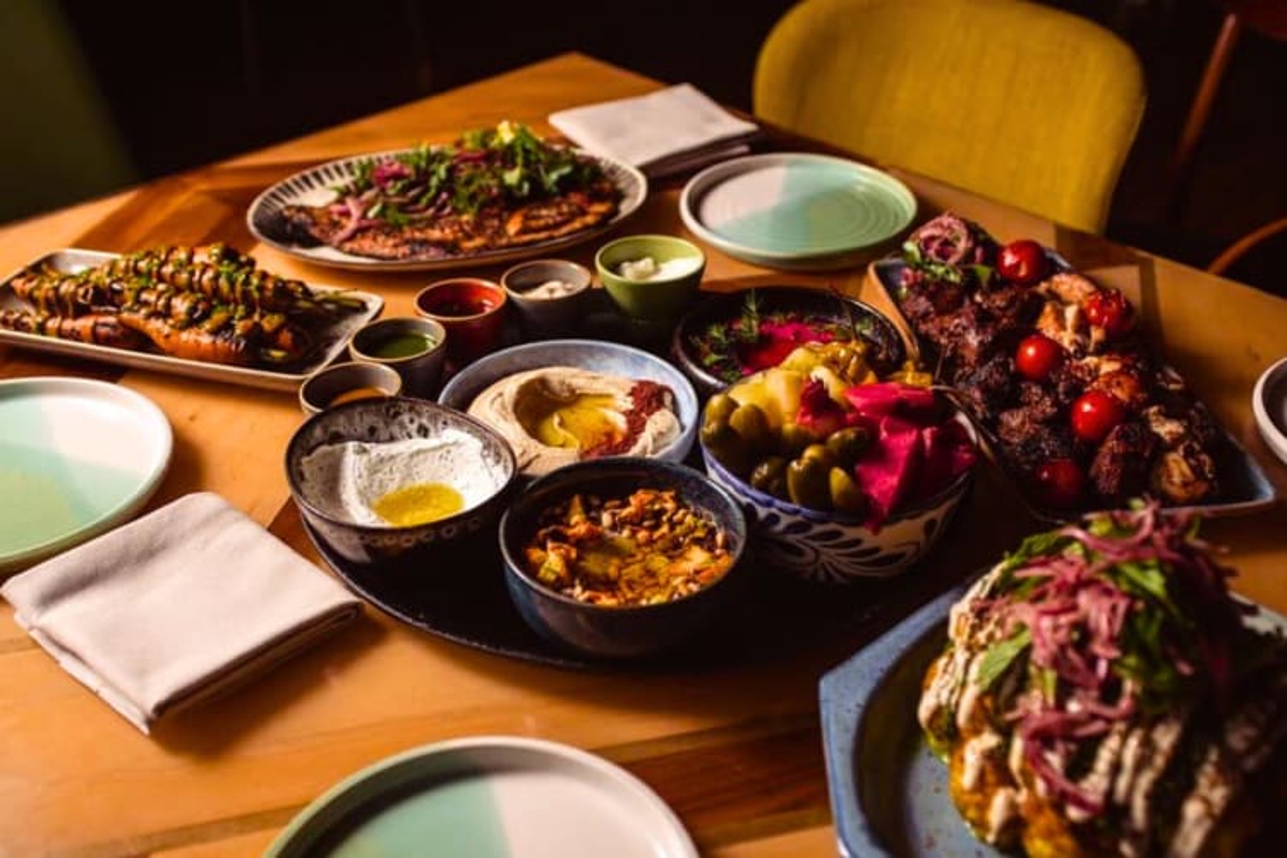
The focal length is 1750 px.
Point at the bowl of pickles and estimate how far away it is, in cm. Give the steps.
Pixel: (839, 464)
Edge pixels: (702, 422), (963, 498)
Size in the image = √((963 - 702)² + (498 - 422)²) = 272 px
True size ≈ 16.5 cm
Depth = focal length × true size / size in the image = 1750 × 16.5 / 272 = 106.2 cm
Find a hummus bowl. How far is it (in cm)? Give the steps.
Pixel: (579, 402)
Edge pixels: (441, 392), (695, 412)
Size in the image = √((695 - 441)² + (412 - 392)²) = 255 px
True size ≈ 17.6 cm
Depth = focal length × true size / size in the image = 1750 × 17.6 / 255 = 120.8 cm
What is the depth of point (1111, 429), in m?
1.146
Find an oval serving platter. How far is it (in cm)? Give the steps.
Pixel: (345, 170)
Edge pixels: (246, 218), (640, 205)
Size in the image = √((640 - 246)² + (218 - 205)²) = 394 px
True size ≈ 34.4 cm
Depth = focal length × true size / size in the image = 1750 × 34.4 / 394 = 152.8 cm
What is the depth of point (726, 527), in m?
1.054
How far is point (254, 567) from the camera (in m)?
1.075
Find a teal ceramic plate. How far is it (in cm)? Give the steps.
Pixel: (797, 210)
Edge pixels: (680, 205), (915, 215)
Size in the image = √((915 - 680)² + (215 - 205)²) = 235 px
True size ≈ 20.0 cm
Depth = focal length × true size / size in the image = 1750 × 20.0 / 235 = 148.9 cm
